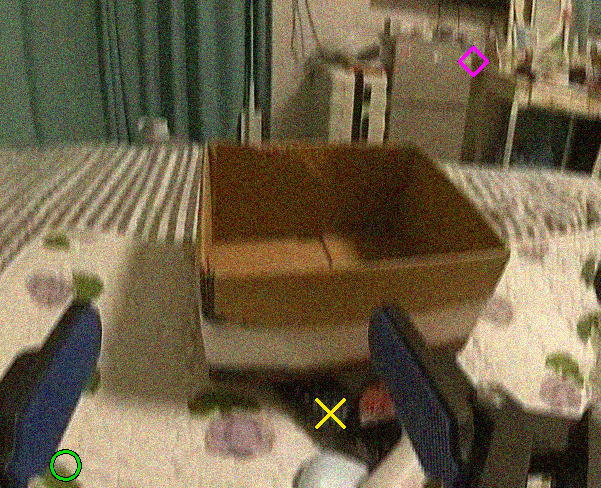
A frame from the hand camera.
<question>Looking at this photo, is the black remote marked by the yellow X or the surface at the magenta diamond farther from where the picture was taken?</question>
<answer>surface at the magenta diamond</answer>
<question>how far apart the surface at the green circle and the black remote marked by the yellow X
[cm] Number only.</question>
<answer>18.6</answer>
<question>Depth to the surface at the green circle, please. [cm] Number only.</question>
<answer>21.2</answer>
